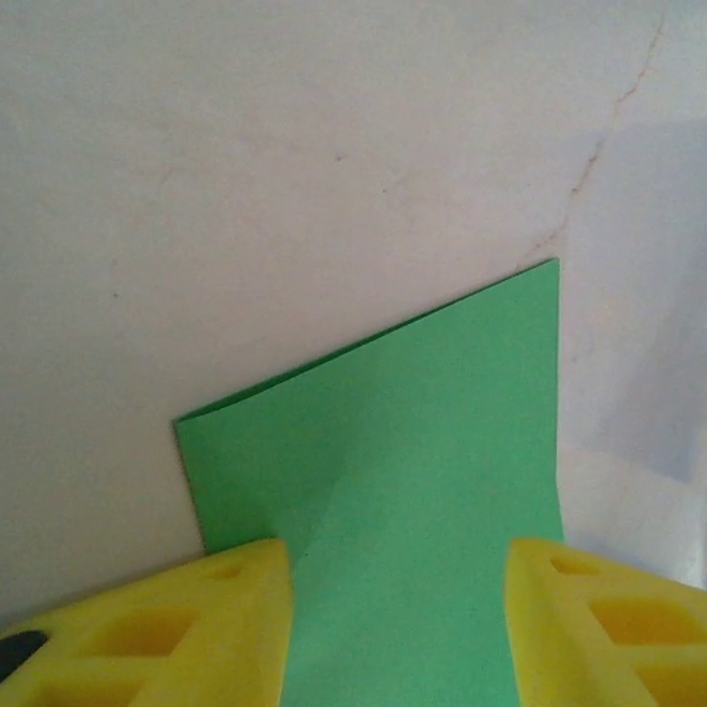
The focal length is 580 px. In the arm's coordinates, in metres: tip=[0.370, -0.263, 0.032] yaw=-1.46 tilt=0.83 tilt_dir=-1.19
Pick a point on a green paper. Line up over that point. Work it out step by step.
Green paper: at (395, 457)
Spot straight below the gripper: (336, 535)
Gap right in the image ≈ 0.015 m
Gap up in the image ≈ 0.010 m
Image right, in the arm's axes = (cos(yaw), sin(yaw)) = (cos(-1.46), sin(-1.46)) = (0.111, -0.994)
Image up, in the arm's axes = (-sin(yaw), cos(yaw)) = (0.994, 0.111)
Move = gap right · image right + gap up · image up = 0.015 · (0.111, -0.994) + 0.010 · (0.994, 0.111) = (0.012, -0.014) m
Target = tip + move = (0.370, -0.263) + (0.012, -0.014) = (0.382, -0.277) m
Length of the move = √(0.012² + (-0.014)²) = 0.018 m
Lined up before moving (within 0.02 m)? 0.018 < 0.02, so yes
